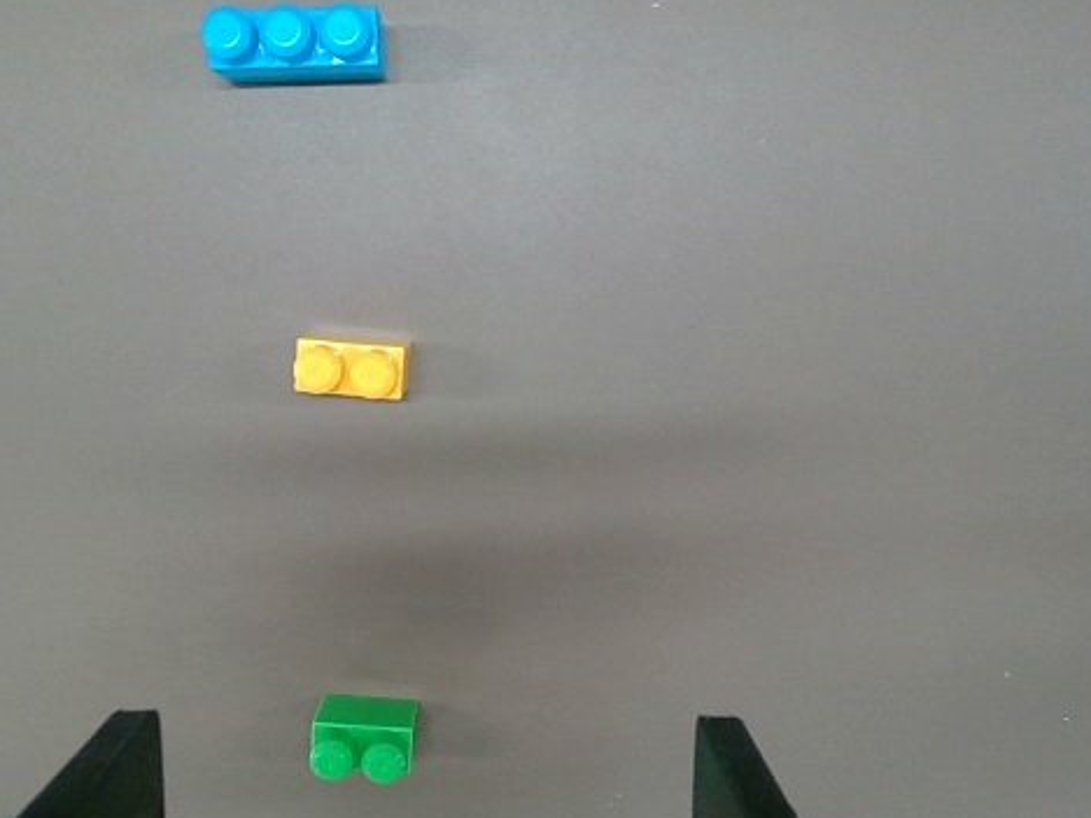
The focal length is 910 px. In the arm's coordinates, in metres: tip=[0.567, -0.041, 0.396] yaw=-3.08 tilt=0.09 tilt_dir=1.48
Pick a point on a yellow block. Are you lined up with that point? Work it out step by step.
Yellow block: pixel (334, 367)
Where the gripper would land: (482, 380)
Gap right in the picture ≈ -0.083 m
Gap up in the picture ≈ 0.016 m
Picture right, in the arm's axes = (cos(yaw), sin(yaw)) = (cos(-3.08), sin(-3.08)) = (-0.998, -0.062)
Picture up, in the arm's axes = (-sin(yaw), cos(yaw)) = (0.062, -0.998)
Move = gap right · picture right + gap up · picture up = -0.083 · (-0.998, -0.062) + 0.016 · (0.062, -0.998) = (0.084, -0.011) m
New position = tip + move = (0.567, -0.041) + (0.084, -0.011) = (0.651, -0.052) m
Distance to move = √(0.084² + (-0.011)²) = 0.085 m
Lined up (within 0.02 m)? 0.085 ≥ 0.02, so no
